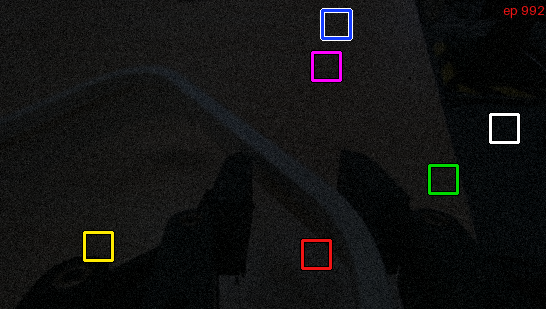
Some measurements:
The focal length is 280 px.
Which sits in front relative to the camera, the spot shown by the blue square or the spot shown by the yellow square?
spot shown by the yellow square

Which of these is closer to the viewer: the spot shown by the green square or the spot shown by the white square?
spot shown by the green square

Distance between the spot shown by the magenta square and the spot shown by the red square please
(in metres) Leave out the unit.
0.155

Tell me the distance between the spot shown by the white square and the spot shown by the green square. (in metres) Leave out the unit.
1.059

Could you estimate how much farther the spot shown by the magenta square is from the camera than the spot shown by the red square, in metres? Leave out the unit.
0.090

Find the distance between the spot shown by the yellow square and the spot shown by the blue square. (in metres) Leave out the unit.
0.263

